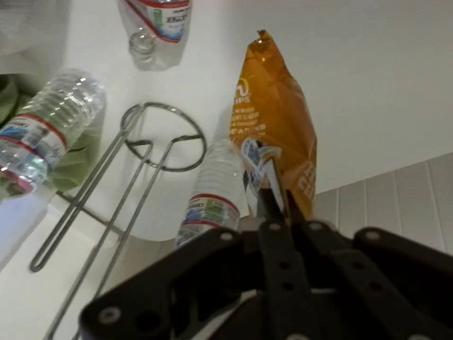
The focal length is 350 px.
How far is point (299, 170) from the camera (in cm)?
16.1
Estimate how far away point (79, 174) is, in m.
0.545
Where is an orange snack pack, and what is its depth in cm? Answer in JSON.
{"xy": [271, 135], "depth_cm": 16.4}
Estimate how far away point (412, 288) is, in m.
0.108
